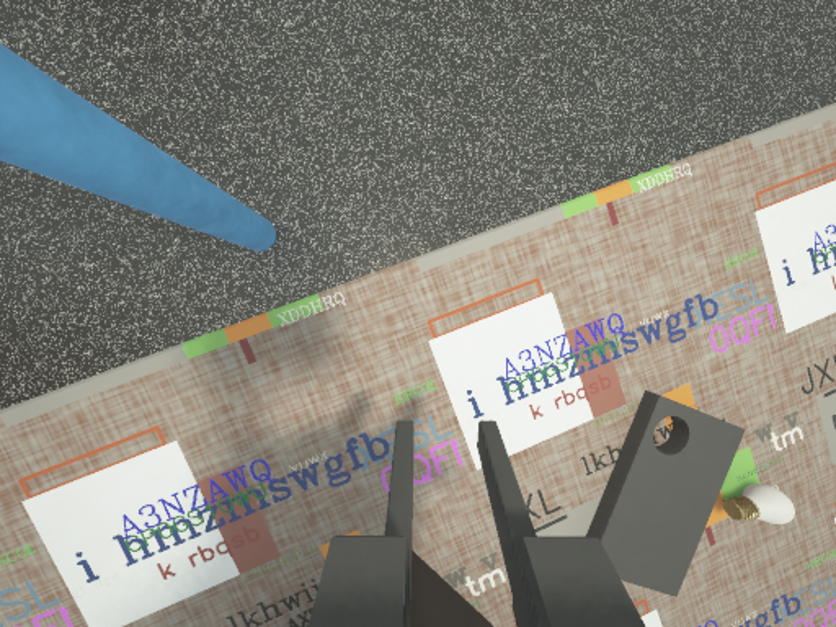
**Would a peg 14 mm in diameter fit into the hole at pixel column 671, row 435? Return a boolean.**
True

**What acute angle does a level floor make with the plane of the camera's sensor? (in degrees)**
7

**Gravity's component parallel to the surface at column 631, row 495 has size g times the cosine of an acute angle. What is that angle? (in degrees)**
89

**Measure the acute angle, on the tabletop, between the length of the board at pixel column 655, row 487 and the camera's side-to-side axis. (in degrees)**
68

